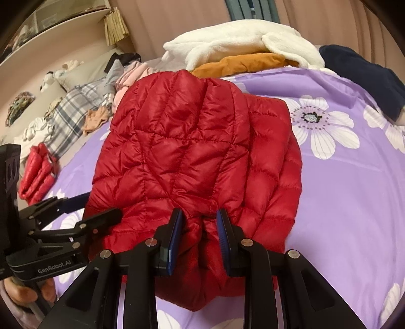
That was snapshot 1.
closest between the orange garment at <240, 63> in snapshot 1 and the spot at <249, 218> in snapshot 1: spot at <249, 218> in snapshot 1
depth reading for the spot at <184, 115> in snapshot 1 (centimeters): 12.5
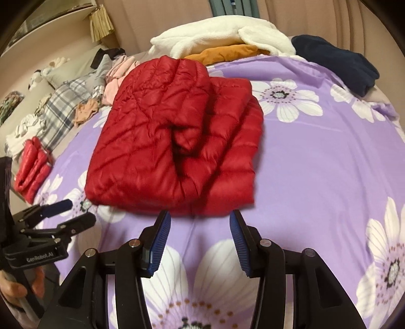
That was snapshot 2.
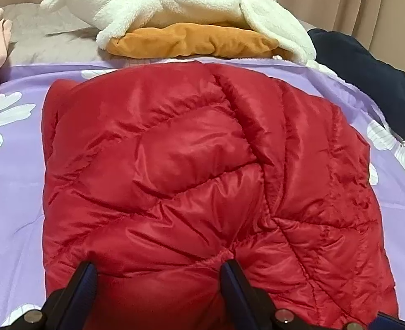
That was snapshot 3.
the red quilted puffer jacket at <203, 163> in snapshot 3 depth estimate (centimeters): 10.9
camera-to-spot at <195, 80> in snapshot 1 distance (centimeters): 12.7
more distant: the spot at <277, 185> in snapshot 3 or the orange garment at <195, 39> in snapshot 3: orange garment at <195, 39> in snapshot 3
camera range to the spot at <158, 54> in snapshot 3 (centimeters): 39.0
